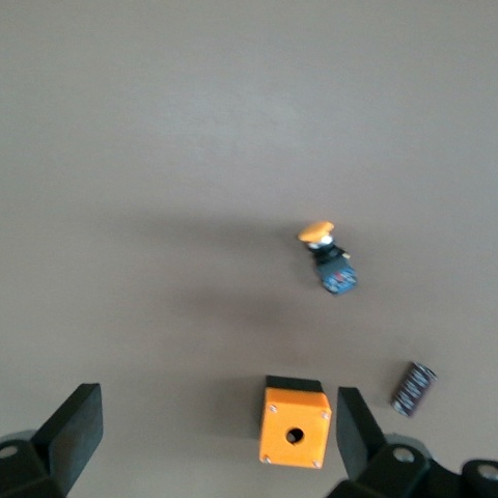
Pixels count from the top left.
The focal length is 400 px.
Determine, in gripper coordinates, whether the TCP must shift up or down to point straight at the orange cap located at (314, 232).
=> The gripper should go up.
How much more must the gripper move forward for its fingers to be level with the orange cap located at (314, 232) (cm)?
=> About 28.6 cm along the axis.
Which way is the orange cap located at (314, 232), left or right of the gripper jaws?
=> Going by the photo, right.
